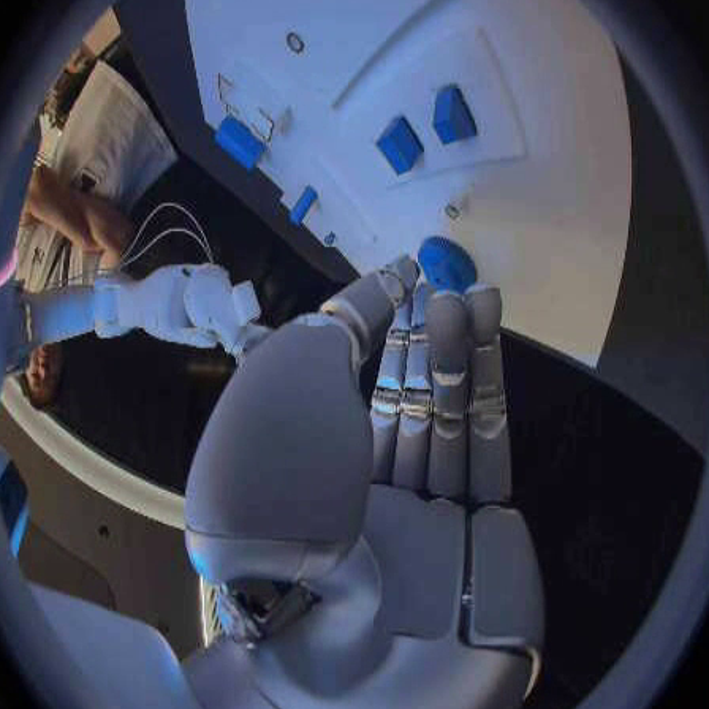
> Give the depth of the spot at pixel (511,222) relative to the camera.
3.9 inches
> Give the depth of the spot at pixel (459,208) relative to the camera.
4.7 inches
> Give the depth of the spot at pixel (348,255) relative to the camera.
12.9 inches
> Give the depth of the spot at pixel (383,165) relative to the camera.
5.1 inches
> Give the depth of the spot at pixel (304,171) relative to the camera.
7.7 inches
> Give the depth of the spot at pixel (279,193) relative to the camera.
12.0 inches
